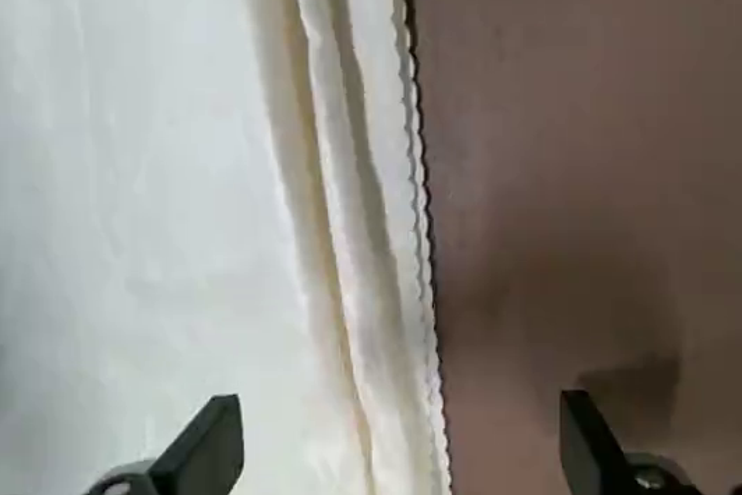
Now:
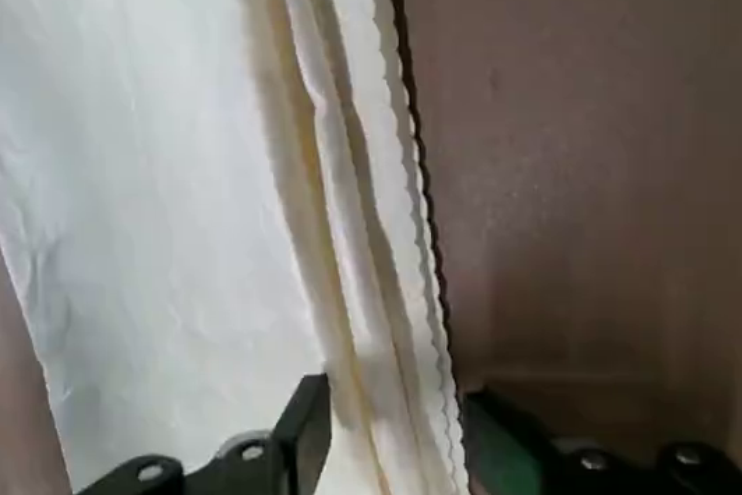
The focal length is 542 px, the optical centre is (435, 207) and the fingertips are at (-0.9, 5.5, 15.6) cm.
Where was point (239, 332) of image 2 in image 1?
[196, 277]
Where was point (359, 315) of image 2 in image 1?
[345, 255]
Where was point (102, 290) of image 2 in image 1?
[21, 241]
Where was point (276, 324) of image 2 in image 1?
[247, 262]
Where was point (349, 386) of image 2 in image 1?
[329, 327]
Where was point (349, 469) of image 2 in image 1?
[324, 406]
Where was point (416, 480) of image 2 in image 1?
[398, 423]
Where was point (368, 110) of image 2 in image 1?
[370, 51]
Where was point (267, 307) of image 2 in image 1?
[235, 248]
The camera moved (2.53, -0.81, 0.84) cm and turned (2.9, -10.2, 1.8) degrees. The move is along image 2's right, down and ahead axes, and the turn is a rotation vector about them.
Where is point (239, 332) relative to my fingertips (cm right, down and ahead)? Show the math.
Match in image 1: (196, 277)
Lens distortion: small
With the camera's turn undone = (196, 277) rotated by (-2.9, 10.2, -1.8) degrees = (305, 306)
Parallax in x = 305 - 239 = 66 px
Pixels from centre = 305 - 435 = -130 px
Depth = (focal length * move right - pixels from centre * move ahead) / parallax = (542 * 2.53 - (-130) * 0.84) / 66 = (1371.26 - (-109.2)) / 66 = 1480.46 / 66 = 22.4 cm
Right of the camera = (x - centre x) * depth / focal length = (239 - 435) * 22.4 / 542 = -8.1 cm
Down from the camera = (y - centre y) * depth / focal length = (332 - 207) * 22.4 / 542 = 5.2 cm
From the fingertips = (right, down, depth) - fingertips = (-8.1, 5.2, 22.4) - (-0.9, 5.5, 15.6) = (-7.2, -0.3, 6.8) cm
Between the fingers? no
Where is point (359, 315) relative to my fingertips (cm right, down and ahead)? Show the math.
Match in image 1: (345, 255)
Lens distortion: small
With the camera's turn undone = (345, 255) rotated by (-2.9, 10.2, -1.8) degrees = (444, 283)
Parallax in x = 444 - 359 = 85 px
Pixels from centre = 444 - 435 = 9 px
Depth = (focal length * move right - pixels from centre * move ahead) / parallax = (542 * 2.53 - 9 * 0.84) / 85 = (1371.26 - 7.56) / 85 = 1363.7 / 85 = 16.0 cm
Right of the camera = (x - centre x) * depth / focal length = (359 - 435) * 16.0 / 542 = -2.2 cm
Down from the camera = (y - centre y) * depth / focal length = (315 - 207) * 16.0 / 542 = 3.2 cm
From the fingertips = (right, down, depth) - fingertips = (-2.2, 3.2, 16.0) - (-0.9, 5.5, 15.6) = (-1.3, -2.3, 0.4) cm
Between the fingers? no
